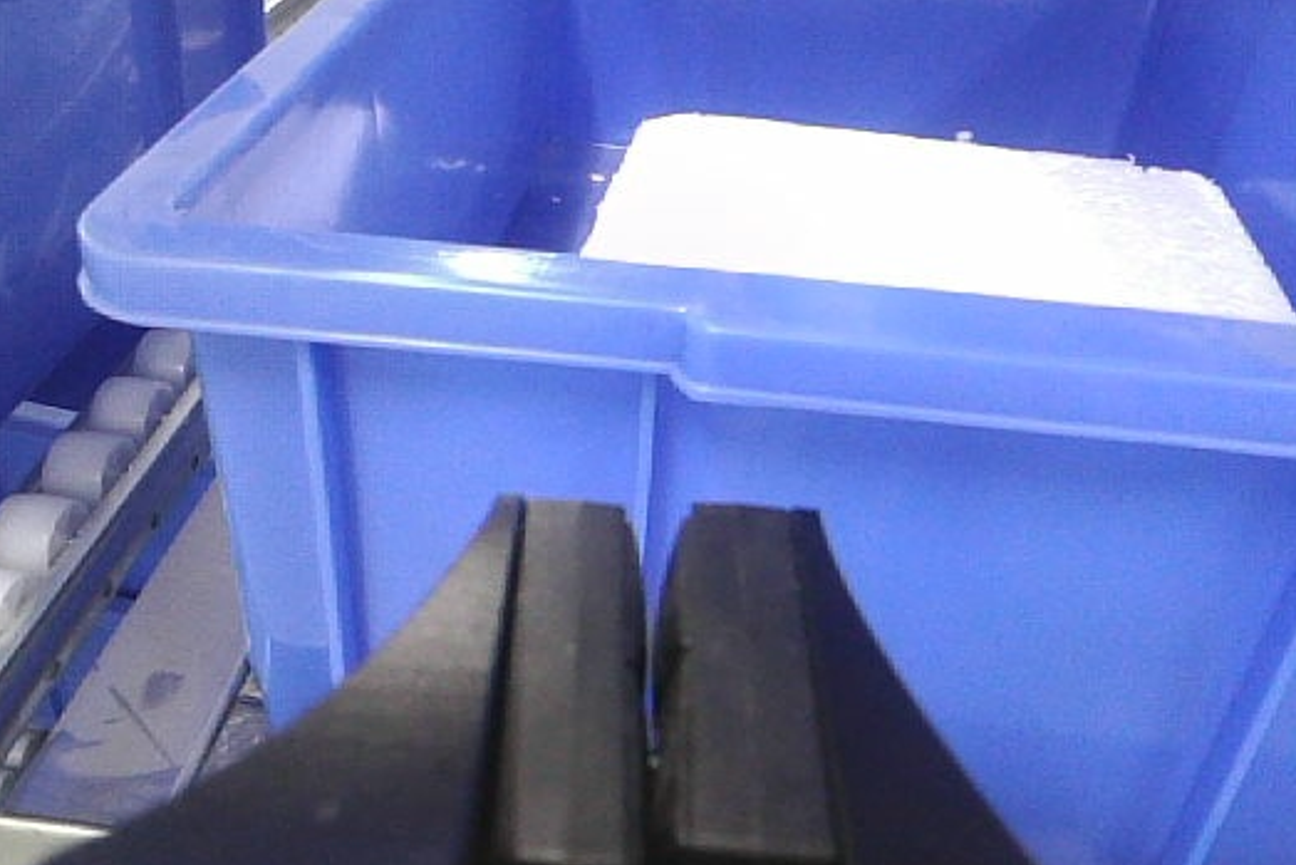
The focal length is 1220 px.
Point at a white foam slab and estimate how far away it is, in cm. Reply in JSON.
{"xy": [945, 211], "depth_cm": 46.0}
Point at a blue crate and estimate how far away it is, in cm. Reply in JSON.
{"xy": [846, 449], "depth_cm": 23.3}
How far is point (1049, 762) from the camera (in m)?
0.28
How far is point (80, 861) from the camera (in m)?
0.06
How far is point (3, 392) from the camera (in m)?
0.44
